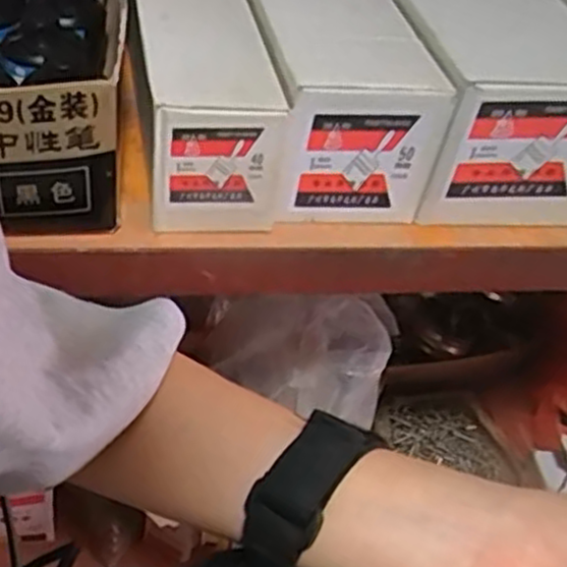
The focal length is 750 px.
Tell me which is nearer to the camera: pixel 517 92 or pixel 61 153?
pixel 61 153

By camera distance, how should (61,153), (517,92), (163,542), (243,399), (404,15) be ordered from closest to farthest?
(243,399), (61,153), (517,92), (404,15), (163,542)

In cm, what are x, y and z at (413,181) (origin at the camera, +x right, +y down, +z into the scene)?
(6.5, -5.1, 40.3)

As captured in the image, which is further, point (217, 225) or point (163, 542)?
point (163, 542)

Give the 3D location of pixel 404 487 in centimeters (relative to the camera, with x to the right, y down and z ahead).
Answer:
(4.0, 6.9, 25.5)

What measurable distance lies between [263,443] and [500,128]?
20.7 centimetres

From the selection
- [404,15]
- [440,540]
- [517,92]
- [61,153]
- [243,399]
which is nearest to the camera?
[440,540]

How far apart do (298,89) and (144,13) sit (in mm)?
105

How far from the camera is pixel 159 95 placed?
0.338 meters

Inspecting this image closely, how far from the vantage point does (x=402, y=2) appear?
0.439 m

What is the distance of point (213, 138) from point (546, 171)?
178 mm

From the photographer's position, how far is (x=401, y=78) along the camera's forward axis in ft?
1.205

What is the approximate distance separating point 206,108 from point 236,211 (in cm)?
6.0

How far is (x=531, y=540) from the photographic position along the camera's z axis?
238mm

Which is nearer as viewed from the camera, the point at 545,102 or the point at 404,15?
the point at 545,102

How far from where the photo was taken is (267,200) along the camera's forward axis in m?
0.385

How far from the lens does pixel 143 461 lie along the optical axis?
0.283 meters

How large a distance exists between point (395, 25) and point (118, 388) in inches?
10.53

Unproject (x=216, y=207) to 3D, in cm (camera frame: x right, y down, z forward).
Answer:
(-3.4, -3.8, 37.9)

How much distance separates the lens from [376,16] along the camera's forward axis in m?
0.431

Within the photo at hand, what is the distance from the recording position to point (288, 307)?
66.4cm

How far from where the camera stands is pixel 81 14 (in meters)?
0.451

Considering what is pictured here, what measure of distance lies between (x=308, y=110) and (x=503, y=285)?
14.4 cm
